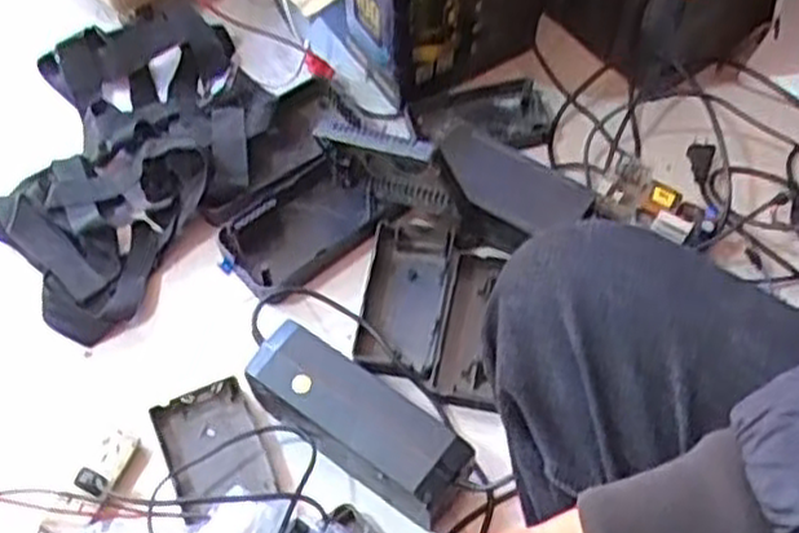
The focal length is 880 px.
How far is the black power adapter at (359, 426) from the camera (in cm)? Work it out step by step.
Edge pixels: (258, 348), (456, 493)
Physical size ≈ 22.5 cm
Apparent size = sqrt((456 - 258)^2 + (493 - 348)^2) = 245 px
Distance from the camera = focal length * physical size / apparent size = 880 * 22.5 / 245 = 80.8 cm
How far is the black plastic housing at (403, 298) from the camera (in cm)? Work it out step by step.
Edge pixels: (421, 218), (390, 369)
Physical size ≈ 15.8 cm
Apparent size = sqrt((421 - 390)^2 + (369 - 218)^2) = 154 px
Distance from the camera = focal length * physical size / apparent size = 880 * 15.8 / 154 = 90.3 cm
